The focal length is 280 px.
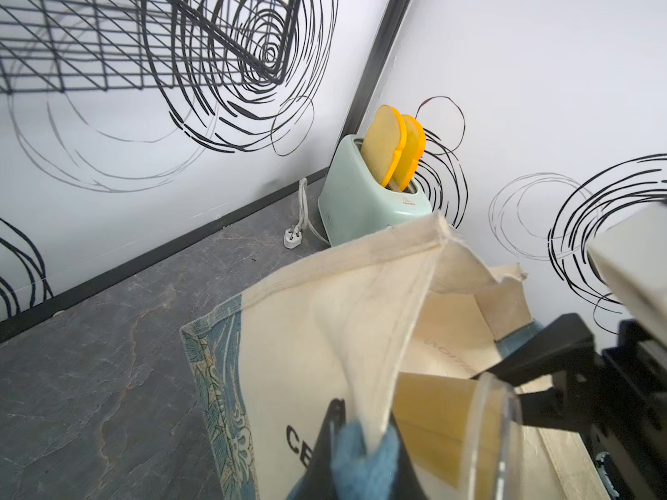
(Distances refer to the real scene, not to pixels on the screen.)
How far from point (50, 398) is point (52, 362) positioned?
0.035 metres

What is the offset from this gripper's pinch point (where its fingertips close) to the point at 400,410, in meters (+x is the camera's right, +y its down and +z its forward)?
(0.022, 0.016, 0.028)

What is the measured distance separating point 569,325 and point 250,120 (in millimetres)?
480

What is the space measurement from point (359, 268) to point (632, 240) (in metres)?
0.085

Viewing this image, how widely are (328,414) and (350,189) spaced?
0.425 m

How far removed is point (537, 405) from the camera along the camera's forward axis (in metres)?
0.152

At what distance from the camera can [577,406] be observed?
0.459 feet

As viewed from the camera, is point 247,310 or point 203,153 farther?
point 203,153

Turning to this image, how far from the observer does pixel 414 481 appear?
5.8 centimetres

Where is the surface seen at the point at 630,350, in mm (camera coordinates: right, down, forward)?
(144, 45, 123)

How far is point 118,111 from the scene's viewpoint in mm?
317

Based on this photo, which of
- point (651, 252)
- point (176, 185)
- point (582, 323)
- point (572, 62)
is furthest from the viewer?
point (572, 62)

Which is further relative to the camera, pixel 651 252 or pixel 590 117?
pixel 590 117

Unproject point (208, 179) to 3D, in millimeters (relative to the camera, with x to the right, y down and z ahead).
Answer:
(-198, -106, 468)

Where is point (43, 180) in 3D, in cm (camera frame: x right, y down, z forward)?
(-28.4, -6.4, 30.3)

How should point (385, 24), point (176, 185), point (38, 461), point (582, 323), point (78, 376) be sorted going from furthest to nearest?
1. point (385, 24)
2. point (176, 185)
3. point (78, 376)
4. point (38, 461)
5. point (582, 323)

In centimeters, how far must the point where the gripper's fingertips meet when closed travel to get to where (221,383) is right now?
11.3

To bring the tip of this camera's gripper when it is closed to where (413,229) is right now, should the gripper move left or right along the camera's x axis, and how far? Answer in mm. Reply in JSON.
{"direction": "right", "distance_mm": 21}

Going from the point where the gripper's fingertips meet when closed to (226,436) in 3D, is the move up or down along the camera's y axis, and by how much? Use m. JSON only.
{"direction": "down", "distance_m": 0.052}

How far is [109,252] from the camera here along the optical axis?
40.0 cm

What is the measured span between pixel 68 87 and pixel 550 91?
0.695 meters

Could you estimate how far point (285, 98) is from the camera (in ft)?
1.646

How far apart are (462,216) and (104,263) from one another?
2.281ft

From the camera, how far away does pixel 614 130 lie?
46.5cm

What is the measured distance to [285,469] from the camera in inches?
5.36

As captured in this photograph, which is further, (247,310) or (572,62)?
(572,62)

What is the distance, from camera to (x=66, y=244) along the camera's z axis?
354 millimetres
